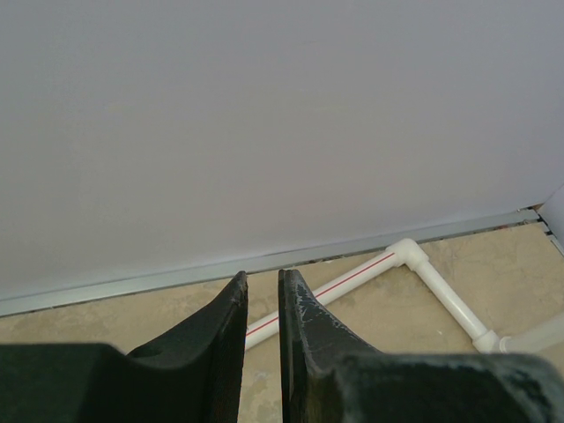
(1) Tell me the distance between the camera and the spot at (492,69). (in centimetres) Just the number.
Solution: 40.1
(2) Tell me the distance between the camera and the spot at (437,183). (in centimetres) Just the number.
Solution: 55.0
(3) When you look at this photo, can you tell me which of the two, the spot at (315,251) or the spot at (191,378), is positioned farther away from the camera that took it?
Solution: spot at (315,251)
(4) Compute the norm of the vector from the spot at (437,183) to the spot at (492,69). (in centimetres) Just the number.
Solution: 18.7
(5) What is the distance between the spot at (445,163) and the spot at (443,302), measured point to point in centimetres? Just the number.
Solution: 19.8
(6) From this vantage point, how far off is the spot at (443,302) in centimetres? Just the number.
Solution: 53.6
